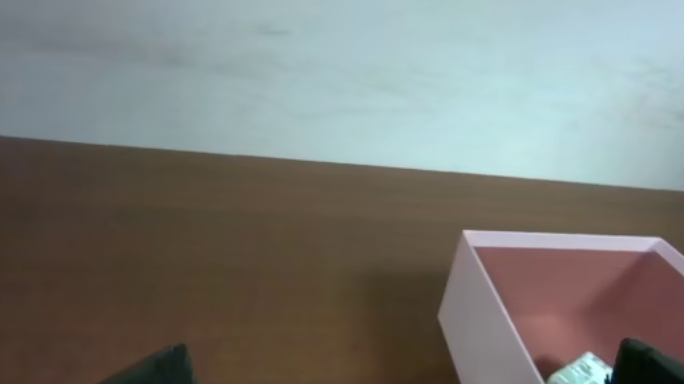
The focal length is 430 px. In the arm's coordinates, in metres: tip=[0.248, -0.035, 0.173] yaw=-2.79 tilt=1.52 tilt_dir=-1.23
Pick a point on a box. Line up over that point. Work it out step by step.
Box: at (553, 295)
Going straight down, the gripper lands: below the picture
Error right in the picture ≈ 0.160 m
Error up in the picture ≈ 0.239 m
Picture right, in the arm's axes = (cos(yaw), sin(yaw)) = (cos(-2.79), sin(-2.79)) = (-0.939, -0.344)
Picture up, in the arm's axes = (-sin(yaw), cos(yaw)) = (0.344, -0.939)
Move = error right * picture right + error up * picture up = 0.160 * (-0.939, -0.344) + 0.239 * (0.344, -0.939) = (-0.068, -0.279) m
Goal = tip + move = (0.248, -0.035) + (-0.068, -0.279) = (0.180, -0.314) m
Distance to move = sqrt((-0.068)^2 + (-0.279)^2) = 0.287 m
Lined up before moving (within 0.02 m)? 0.287 >= 0.02, so no
